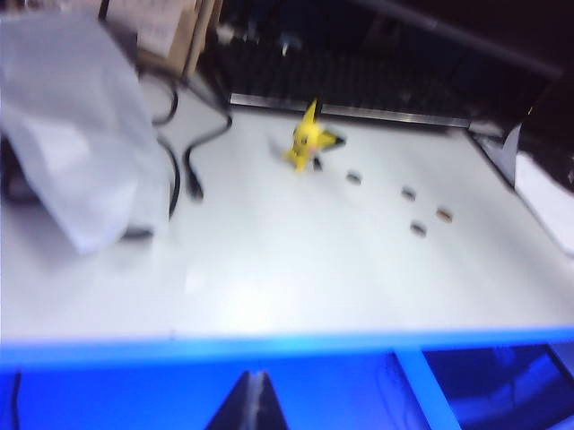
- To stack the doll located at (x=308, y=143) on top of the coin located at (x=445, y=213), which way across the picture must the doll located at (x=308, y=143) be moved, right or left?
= right
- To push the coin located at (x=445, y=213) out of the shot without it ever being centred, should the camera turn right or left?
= left
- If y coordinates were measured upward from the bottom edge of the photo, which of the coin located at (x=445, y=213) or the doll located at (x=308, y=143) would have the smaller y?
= the coin
